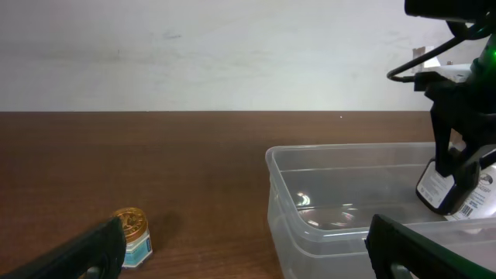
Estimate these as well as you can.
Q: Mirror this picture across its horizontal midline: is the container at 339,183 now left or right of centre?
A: right
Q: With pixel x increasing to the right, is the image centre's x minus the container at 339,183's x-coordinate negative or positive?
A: negative
